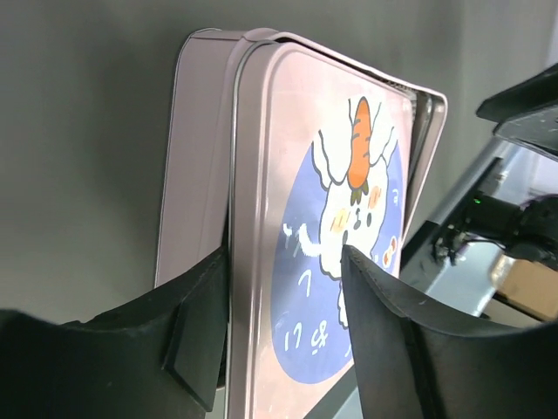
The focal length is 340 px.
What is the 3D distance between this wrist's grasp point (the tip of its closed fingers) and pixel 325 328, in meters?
0.06

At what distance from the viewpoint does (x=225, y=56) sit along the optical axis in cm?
12.9

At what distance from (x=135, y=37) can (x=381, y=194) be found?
15.3 cm

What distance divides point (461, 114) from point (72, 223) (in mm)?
411

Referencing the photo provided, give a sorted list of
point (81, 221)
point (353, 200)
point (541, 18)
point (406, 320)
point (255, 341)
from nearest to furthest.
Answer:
point (406, 320) < point (255, 341) < point (81, 221) < point (353, 200) < point (541, 18)

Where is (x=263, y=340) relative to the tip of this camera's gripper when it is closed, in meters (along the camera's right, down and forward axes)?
(-0.009, 0.034, -0.011)

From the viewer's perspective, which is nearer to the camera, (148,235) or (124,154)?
(124,154)

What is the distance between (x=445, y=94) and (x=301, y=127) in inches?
11.32

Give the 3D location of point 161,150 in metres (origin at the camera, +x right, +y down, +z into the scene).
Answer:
(-0.061, -0.030, 0.171)

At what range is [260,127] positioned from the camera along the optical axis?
11.6 centimetres

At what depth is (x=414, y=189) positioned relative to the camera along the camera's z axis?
0.26 meters

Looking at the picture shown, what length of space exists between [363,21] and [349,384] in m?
0.44

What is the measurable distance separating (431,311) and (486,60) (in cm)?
42.1

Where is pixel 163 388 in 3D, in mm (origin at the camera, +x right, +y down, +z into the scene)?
(-25, 36, 69)

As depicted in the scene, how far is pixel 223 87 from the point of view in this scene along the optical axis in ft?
0.42

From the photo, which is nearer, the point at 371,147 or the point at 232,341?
the point at 232,341

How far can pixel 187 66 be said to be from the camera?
0.497 ft

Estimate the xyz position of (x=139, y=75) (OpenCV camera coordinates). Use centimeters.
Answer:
(-6.5, -6.0, 15.1)

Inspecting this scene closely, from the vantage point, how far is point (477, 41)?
1.175 feet

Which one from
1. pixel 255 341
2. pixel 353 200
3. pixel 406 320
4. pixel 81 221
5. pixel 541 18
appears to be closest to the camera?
pixel 406 320

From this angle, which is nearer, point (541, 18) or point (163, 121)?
point (163, 121)

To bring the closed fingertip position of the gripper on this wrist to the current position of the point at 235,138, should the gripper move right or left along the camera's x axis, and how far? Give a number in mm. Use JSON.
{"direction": "left", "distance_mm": 18}

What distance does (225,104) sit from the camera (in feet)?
0.42

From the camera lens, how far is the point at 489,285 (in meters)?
0.89

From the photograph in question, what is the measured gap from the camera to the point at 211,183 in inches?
5.49

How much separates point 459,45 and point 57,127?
357 mm

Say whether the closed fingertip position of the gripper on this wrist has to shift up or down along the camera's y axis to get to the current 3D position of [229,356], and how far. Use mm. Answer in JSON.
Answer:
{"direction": "down", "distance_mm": 42}
